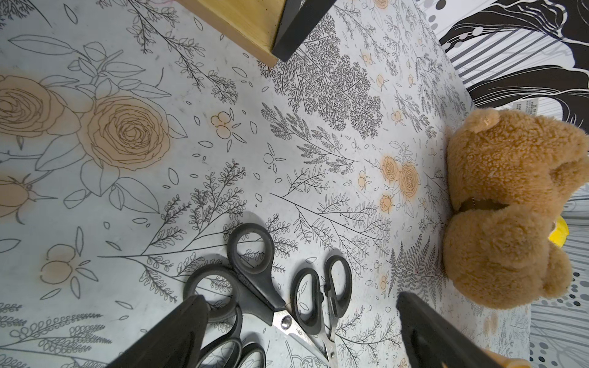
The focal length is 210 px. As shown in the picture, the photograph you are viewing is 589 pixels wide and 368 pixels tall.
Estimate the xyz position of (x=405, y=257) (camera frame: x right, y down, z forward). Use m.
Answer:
(0.131, 0.083, 0.254)

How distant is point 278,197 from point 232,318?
8.5 cm

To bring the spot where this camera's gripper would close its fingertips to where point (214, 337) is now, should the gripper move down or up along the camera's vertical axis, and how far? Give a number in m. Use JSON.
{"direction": "down", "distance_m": 0.042}

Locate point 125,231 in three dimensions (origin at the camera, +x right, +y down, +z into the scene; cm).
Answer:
(-9.4, 2.3, 11.3)

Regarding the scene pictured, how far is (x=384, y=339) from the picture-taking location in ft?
0.736

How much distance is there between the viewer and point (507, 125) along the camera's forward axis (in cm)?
24.8

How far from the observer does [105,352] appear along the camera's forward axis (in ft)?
0.348

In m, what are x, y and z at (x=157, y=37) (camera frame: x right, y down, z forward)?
(-0.086, -0.084, 0.126)

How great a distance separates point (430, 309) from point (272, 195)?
0.116 metres

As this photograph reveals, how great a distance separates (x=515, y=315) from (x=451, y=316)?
343 millimetres

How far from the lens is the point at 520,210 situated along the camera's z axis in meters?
0.214

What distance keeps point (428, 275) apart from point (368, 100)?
0.230 m

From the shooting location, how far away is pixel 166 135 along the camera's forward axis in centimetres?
12.6

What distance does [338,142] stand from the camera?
0.203 meters

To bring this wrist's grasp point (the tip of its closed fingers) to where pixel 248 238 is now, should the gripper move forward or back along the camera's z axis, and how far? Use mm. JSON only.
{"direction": "forward", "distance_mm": 55}

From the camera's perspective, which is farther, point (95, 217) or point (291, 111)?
point (291, 111)

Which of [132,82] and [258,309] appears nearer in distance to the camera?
[132,82]

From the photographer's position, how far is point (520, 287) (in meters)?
0.229

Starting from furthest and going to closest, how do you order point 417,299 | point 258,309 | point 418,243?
1. point 418,243
2. point 258,309
3. point 417,299

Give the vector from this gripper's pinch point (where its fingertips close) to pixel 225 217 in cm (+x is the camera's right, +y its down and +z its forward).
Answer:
(-5.0, -3.0, 4.7)

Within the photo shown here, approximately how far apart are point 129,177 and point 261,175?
0.258ft

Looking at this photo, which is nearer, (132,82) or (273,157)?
(132,82)

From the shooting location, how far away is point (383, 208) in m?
0.235

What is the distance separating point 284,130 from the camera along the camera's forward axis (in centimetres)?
17.1

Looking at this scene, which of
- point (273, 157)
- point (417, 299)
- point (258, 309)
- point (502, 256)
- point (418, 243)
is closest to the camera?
point (417, 299)

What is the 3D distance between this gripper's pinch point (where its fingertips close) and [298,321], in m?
0.087

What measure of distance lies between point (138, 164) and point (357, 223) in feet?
0.602
